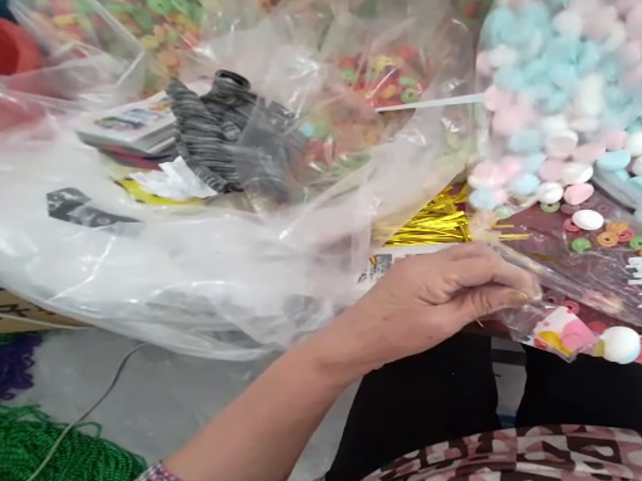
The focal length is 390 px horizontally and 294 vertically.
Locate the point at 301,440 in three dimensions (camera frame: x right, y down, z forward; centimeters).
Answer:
(-1.3, 16.7, 24.1)

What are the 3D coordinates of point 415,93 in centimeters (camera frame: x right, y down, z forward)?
(8.9, -17.4, 37.4)

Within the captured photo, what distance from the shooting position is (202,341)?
350 mm

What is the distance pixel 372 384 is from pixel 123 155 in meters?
0.344

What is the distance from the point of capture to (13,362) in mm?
1189

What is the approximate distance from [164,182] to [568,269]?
1.080 ft

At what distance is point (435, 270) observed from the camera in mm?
202

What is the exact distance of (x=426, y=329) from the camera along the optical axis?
200mm

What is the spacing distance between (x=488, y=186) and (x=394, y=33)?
0.161 metres

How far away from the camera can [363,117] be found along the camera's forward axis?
0.415 metres

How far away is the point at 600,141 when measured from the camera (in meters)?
0.286

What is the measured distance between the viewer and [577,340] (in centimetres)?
18.4

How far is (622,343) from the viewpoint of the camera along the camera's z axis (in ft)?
0.590

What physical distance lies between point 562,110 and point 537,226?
0.409 feet

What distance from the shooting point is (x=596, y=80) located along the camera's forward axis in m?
0.285

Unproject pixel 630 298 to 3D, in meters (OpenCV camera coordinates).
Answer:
(0.238, 0.057, 0.250)
